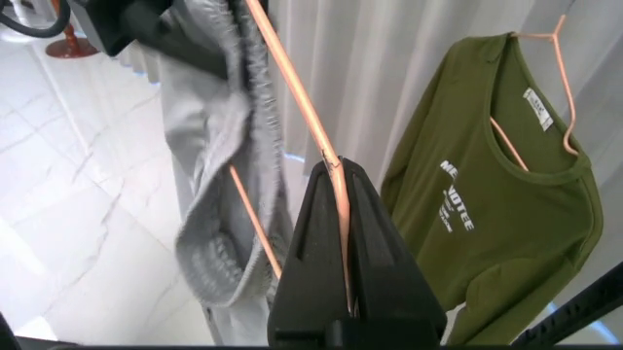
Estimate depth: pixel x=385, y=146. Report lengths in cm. 136.9 centimetres
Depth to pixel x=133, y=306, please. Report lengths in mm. 1116 millimetres
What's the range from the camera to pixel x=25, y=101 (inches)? 79.1 inches
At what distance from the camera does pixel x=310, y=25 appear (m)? 1.268 metres
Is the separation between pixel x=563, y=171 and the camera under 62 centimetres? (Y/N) Y
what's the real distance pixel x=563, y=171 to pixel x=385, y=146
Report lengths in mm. 1020 millimetres
